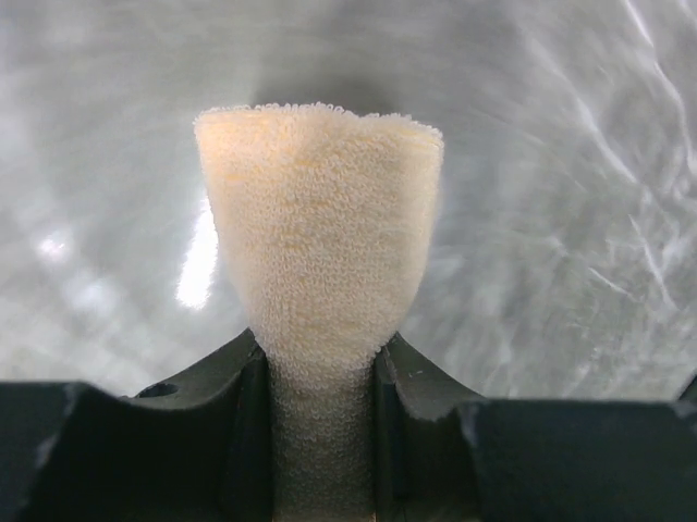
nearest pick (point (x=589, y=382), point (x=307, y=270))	point (x=307, y=270)
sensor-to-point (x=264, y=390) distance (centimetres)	7.6
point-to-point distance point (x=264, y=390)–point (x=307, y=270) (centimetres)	2.8
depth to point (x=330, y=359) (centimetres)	9.4
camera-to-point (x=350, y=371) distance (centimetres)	8.8
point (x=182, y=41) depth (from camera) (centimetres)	13.7
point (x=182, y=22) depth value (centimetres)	13.5
